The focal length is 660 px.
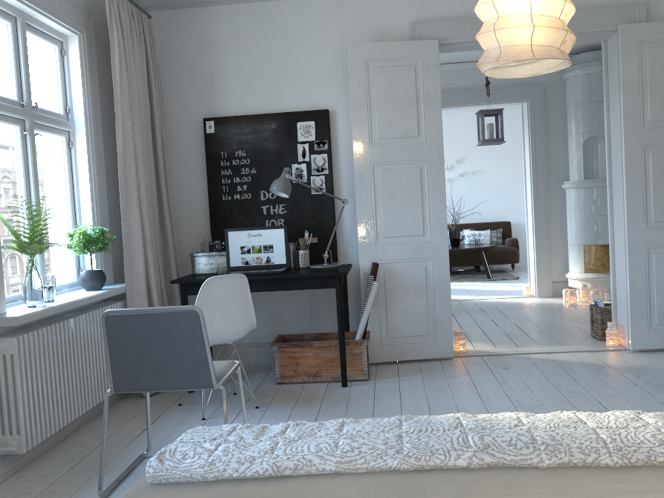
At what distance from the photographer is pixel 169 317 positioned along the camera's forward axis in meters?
2.65

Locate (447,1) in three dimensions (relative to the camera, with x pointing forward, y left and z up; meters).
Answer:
(4.83, -0.85, 1.81)

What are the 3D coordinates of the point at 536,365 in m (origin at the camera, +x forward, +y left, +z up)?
(4.58, -1.42, -0.81)

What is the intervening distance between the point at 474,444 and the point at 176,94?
4.20 m

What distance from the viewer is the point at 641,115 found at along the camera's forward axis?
4.69m

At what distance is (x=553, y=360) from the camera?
4.71 meters

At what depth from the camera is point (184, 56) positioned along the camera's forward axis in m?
5.00

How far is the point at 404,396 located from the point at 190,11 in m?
3.24

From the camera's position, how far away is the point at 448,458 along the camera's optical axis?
55.6 inches

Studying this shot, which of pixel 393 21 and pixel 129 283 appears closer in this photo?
pixel 129 283

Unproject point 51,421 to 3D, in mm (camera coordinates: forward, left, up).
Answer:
(3301, 1404, -862)

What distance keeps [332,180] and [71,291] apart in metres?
1.98

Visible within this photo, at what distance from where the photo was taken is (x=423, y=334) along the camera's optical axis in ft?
16.0

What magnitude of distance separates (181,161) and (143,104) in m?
0.66

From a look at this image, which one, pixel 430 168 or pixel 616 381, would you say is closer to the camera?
pixel 616 381

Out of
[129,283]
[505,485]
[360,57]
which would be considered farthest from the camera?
[360,57]

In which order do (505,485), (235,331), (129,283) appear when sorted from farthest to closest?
(129,283) → (235,331) → (505,485)

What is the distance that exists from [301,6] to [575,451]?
423 cm

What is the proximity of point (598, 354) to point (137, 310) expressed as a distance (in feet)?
11.5

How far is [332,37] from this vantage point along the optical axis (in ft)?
16.1

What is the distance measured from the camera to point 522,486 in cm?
132

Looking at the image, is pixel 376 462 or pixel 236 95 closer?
pixel 376 462

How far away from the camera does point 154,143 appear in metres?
4.76
